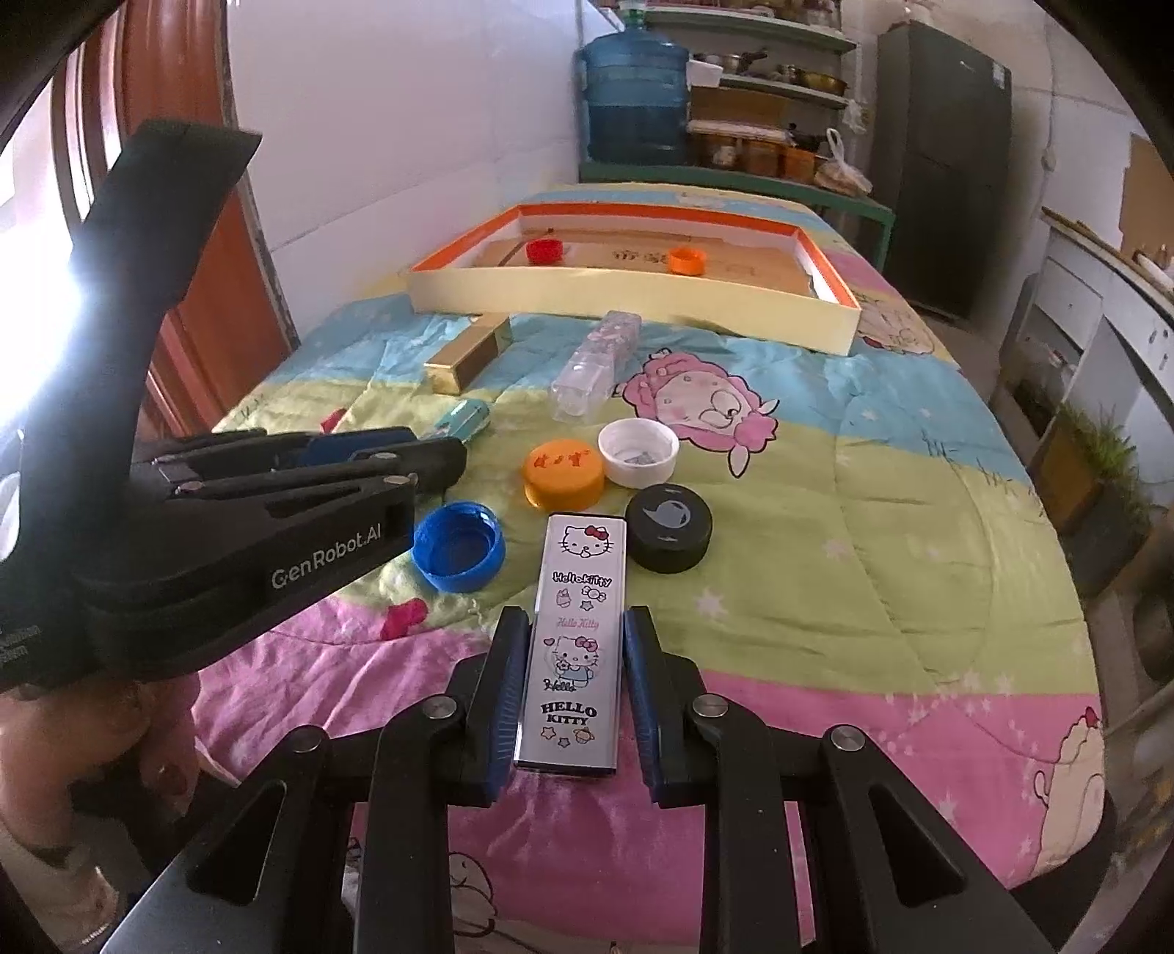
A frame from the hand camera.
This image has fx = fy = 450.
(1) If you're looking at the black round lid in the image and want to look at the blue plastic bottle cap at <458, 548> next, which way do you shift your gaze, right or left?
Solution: left
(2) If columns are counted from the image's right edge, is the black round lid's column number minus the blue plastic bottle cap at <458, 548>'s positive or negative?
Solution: negative
